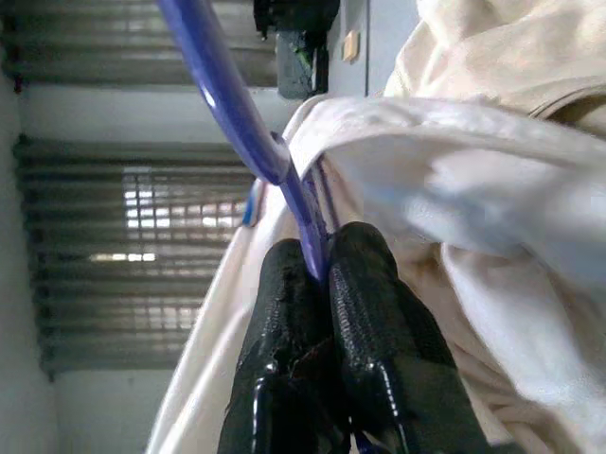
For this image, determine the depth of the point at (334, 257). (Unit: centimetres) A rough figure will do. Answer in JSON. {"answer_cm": 8}
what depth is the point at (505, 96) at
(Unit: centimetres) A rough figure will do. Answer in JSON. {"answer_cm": 16}
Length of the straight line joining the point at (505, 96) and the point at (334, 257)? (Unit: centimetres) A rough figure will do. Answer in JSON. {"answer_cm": 13}
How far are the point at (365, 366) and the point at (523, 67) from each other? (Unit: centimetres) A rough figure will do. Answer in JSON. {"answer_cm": 17}
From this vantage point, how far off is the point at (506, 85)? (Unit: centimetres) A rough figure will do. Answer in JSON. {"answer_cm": 17}
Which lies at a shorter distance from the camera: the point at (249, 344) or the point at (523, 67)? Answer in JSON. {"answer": "point at (249, 344)"}
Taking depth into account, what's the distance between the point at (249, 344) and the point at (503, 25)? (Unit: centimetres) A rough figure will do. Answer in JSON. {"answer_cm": 21}
